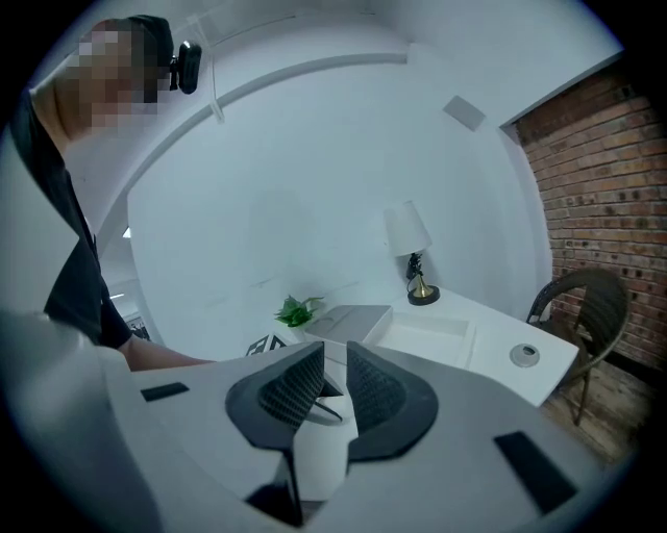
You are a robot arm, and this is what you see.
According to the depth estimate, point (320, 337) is 45.2 centimetres from the camera.
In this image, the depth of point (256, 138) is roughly 60.9 centimetres.
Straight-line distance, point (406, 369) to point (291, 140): 87.6 centimetres.
